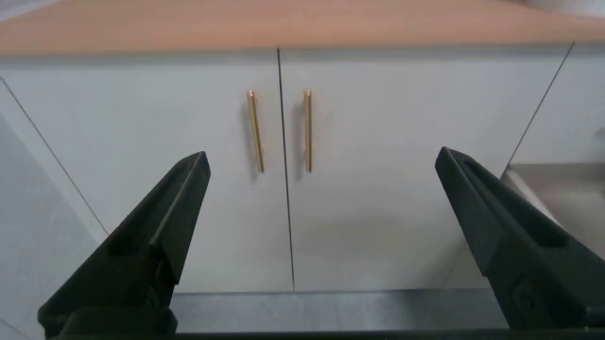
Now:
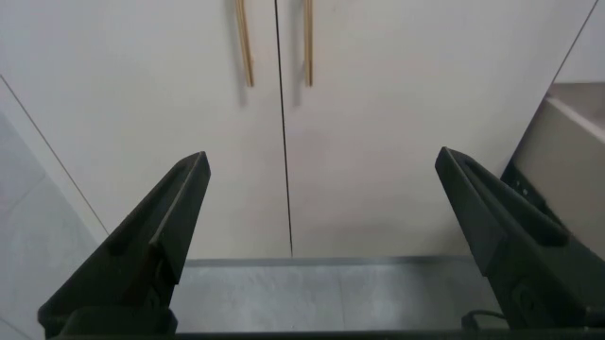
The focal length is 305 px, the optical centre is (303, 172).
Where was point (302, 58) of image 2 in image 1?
[304, 148]
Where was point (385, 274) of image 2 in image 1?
[378, 302]
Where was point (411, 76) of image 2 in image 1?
[394, 159]
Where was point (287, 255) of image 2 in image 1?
[289, 288]
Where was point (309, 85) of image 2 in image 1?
[309, 171]
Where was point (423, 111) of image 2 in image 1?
[405, 183]
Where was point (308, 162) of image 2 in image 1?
[308, 220]
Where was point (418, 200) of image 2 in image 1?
[404, 246]
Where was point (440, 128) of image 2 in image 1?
[420, 195]
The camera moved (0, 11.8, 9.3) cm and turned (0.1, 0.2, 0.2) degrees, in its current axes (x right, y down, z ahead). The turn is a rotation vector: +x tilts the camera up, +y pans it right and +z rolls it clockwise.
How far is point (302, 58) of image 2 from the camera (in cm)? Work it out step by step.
In image 1: (304, 148)
Lens distortion: small
Without the rotation = (304, 148) rotated by (-0.1, -0.2, -0.2) degrees = (303, 149)
Parallax in y = 149 − 58 = 91 px
Pixels from centre = 149 − 172 = -23 px
Depth = (focal length × move down − pixels from centre × move ahead) ÷ parallax = (305 × 11.8 − (-23) × 9.3) ÷ 91 = (3599 − (-213.9)) ÷ 91 = 3812.9 ÷ 91 = 41.9 cm
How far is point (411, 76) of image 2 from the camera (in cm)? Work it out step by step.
In image 1: (394, 159)
Lens distortion: small
Without the rotation = (394, 159) rotated by (-0.1, -0.2, -0.2) degrees = (393, 159)
Parallax in y = 159 − 76 = 83 px
Pixels from centre = 159 − 172 = -13 px
Depth = (focal length × move down − pixels from centre × move ahead) ÷ parallax = (305 × 11.8 − (-13) × 9.3) ÷ 83 = (3599 − (-120.9)) ÷ 83 = 3719.9 ÷ 83 = 44.8 cm
